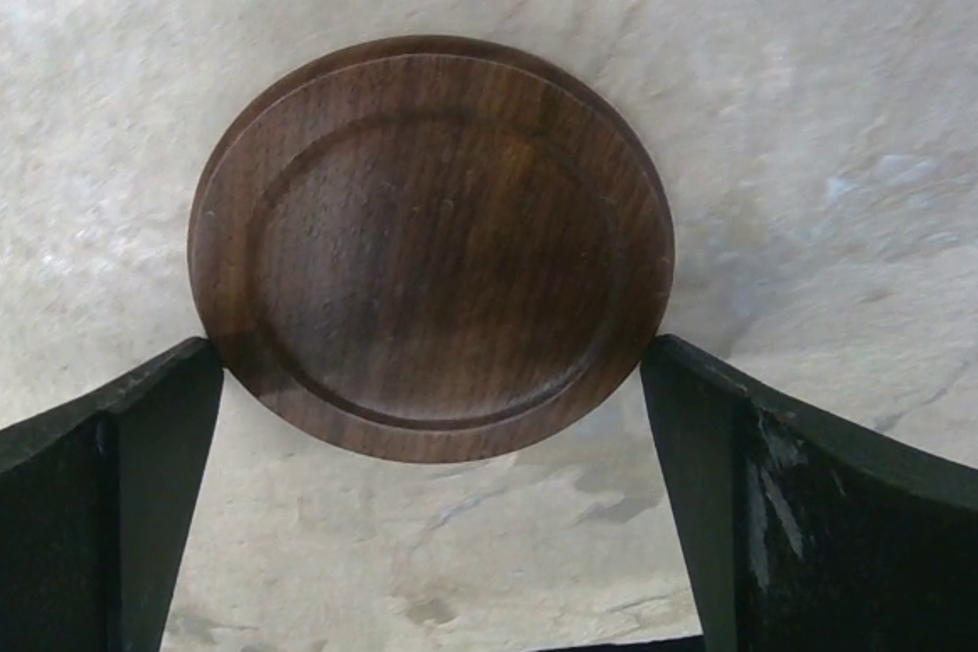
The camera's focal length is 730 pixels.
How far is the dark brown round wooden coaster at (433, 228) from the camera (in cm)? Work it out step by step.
Actual size ≈ 8.8 cm
Edge pixels: (189, 249), (672, 249)
Apparent size = 672 − 189 = 483 px
Distance from the camera = focal length × actual size / apparent size = 730 × 8.8 / 483 = 13.3 cm
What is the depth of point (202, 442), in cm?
13.8
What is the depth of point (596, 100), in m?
0.12
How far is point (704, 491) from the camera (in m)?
0.12
